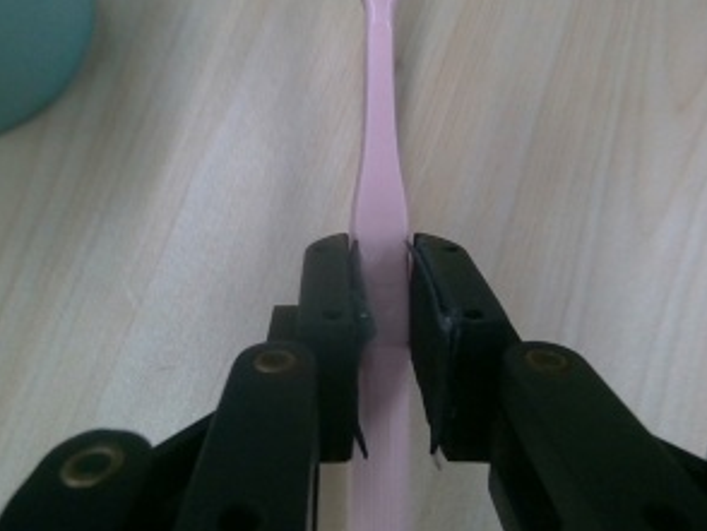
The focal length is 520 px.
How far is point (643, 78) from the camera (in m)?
0.148
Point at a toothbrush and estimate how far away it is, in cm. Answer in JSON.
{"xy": [378, 227], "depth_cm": 10.4}
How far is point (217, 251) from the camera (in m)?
0.133
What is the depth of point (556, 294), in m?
0.136
